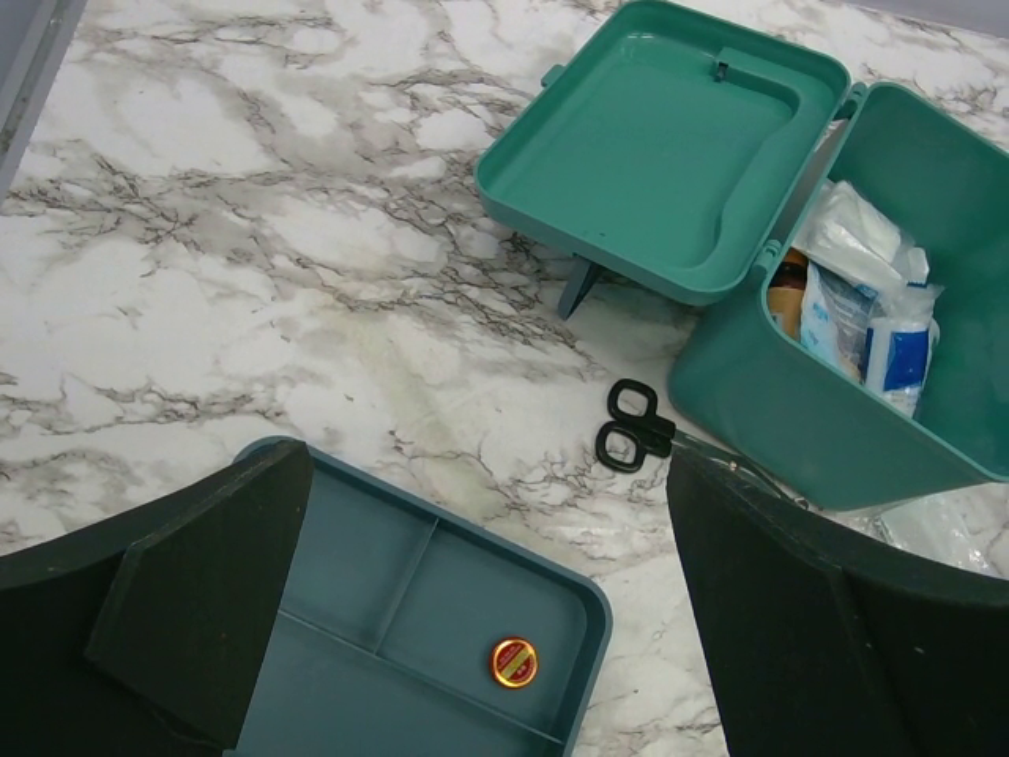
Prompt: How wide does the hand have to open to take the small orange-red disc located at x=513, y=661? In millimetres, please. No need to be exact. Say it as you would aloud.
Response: twenty-five millimetres

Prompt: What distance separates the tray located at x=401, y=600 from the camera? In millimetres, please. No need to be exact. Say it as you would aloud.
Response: three hundred thirty-four millimetres

